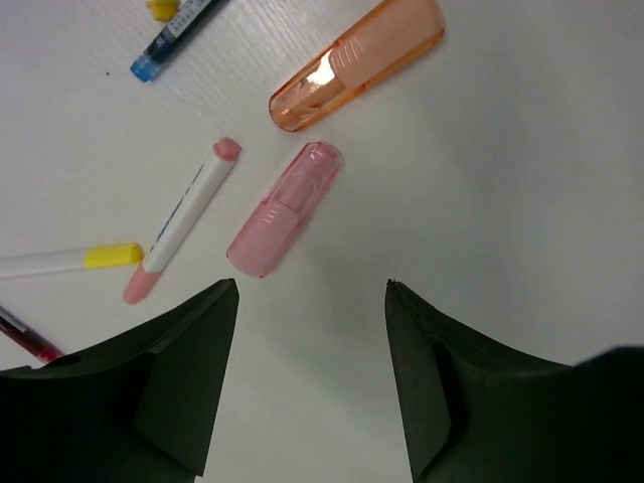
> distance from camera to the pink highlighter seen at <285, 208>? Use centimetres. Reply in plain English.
Close to 20.6 centimetres.
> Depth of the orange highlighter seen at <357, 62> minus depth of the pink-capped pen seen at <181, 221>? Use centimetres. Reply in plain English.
Just about -4.8 centimetres.
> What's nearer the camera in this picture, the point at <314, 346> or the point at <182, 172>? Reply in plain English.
That would be the point at <182, 172>.
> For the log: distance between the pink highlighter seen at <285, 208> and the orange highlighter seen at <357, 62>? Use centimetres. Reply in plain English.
It's about 7.8 centimetres.
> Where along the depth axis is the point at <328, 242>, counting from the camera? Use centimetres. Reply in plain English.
Its depth is about 22.3 centimetres.
